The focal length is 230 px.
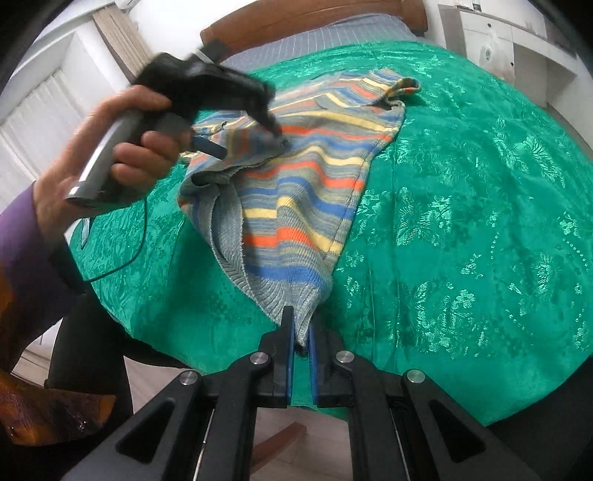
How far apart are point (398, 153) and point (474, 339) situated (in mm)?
176

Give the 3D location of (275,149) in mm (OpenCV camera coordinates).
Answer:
(-25, -108, 220)

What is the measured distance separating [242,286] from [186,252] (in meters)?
0.106

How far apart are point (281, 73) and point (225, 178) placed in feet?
2.224

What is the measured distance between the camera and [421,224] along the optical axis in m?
0.151

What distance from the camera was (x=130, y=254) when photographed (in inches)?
11.08

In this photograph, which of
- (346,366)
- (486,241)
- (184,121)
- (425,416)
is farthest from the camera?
(184,121)

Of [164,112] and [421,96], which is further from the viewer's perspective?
[421,96]

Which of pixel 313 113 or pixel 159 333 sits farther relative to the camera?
pixel 313 113

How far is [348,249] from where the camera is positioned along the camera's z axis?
162 mm

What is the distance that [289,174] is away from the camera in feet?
0.635

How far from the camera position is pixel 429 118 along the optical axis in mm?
212

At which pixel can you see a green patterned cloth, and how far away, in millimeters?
[463, 192], 148 millimeters

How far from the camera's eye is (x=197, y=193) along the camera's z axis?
0.227 m

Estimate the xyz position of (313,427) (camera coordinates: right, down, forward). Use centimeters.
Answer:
(4.0, 49.1, 49.7)

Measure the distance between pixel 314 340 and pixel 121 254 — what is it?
0.366 metres

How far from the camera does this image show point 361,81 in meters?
0.280

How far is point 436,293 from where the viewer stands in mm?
125

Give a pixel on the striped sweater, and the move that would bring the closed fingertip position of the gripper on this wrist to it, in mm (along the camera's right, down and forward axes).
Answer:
(307, 185), offset (6, -91, 51)
